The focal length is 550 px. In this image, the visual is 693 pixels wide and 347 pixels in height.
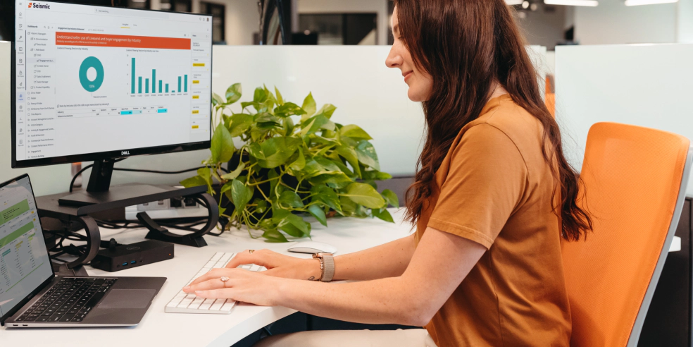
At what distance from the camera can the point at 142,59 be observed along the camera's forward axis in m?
1.24

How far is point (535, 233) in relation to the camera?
852 mm

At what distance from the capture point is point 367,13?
10203 mm

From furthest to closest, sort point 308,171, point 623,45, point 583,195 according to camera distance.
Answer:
point 623,45 > point 308,171 > point 583,195

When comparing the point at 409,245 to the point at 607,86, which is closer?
the point at 409,245

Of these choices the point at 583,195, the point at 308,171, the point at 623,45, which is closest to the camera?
the point at 583,195

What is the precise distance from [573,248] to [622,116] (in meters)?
0.97

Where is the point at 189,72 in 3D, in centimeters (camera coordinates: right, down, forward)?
(-39, -25, 134)

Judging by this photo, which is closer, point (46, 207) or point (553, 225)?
point (553, 225)

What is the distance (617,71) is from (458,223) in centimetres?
129

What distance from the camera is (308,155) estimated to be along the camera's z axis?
4.76ft

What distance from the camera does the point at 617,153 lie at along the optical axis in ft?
3.07

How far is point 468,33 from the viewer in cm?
85

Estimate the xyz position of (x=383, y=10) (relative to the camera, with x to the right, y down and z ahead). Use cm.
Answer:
(69, -303, 1019)

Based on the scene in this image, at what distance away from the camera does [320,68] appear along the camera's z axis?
1769mm

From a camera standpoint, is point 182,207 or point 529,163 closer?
point 529,163

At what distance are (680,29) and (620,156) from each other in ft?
29.0

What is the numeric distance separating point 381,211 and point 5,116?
94cm

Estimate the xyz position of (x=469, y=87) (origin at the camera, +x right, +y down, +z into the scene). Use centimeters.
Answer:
(20, -14, 87)

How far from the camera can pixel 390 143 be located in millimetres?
1864

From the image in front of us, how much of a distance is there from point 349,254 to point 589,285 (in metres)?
0.46

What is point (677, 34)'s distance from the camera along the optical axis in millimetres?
8234

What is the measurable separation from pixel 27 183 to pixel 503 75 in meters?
0.83
